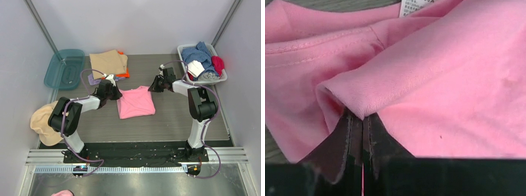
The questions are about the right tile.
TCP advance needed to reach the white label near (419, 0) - 4 inches
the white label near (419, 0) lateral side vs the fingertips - Right
